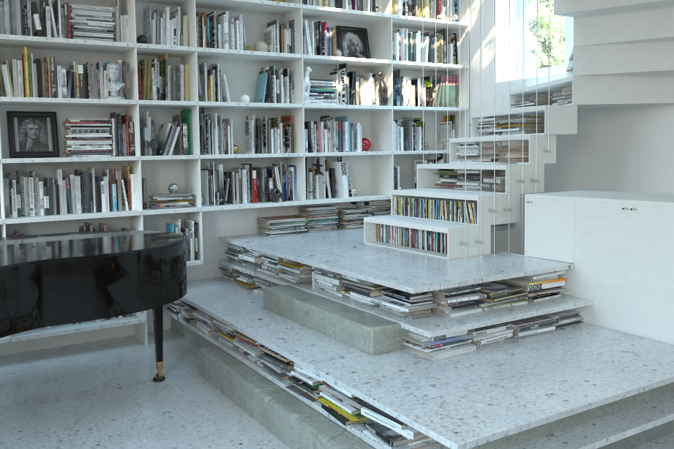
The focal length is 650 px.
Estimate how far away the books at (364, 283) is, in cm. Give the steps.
Endpoints: (342, 281), (381, 287)
Actual span ≈ 21.1 cm
Span in the image = √((381 - 342)² + (287 - 281)²) = 39 px
Depth = focal length · actual span / span in the image = 650 · 21.1 / 39 = 351.7 cm
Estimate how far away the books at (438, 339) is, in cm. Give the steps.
Endpoints: (403, 339), (471, 340)
Actual span ≈ 31.7 cm
Span in the image = √((471 - 403)² + (340 - 339)²) = 68 px
Depth = focal length · actual span / span in the image = 650 · 31.7 / 68 = 303.0 cm
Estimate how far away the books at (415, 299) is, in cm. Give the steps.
Endpoints: (392, 298), (432, 298)
Actual span ≈ 20.2 cm
Span in the image = 432 - 392 = 40 px
Depth = focal length · actual span / span in the image = 650 · 20.2 / 40 = 328.2 cm
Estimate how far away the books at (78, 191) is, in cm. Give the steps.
Endpoints: (78, 169), (79, 213)
Actual span ≈ 29.3 cm
Span in the image = √((79 - 78)² + (213 - 169)²) = 44 px
Depth = focal length · actual span / span in the image = 650 · 29.3 / 44 = 432.8 cm
